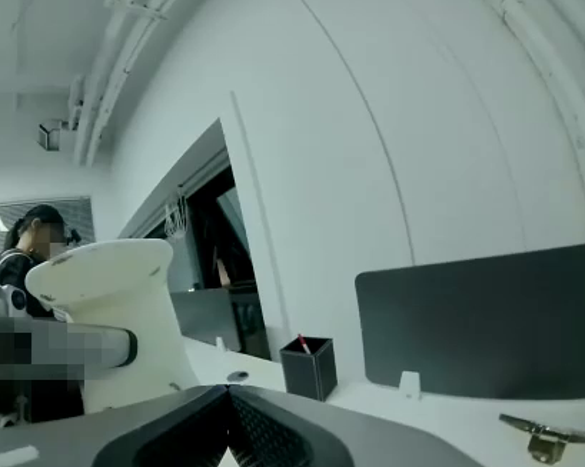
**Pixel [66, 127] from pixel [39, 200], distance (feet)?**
Roughly 2.8 ft.

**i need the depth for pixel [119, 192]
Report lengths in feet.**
Roughly 6.1 ft.

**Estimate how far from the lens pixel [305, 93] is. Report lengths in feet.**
Roughly 2.3 ft.

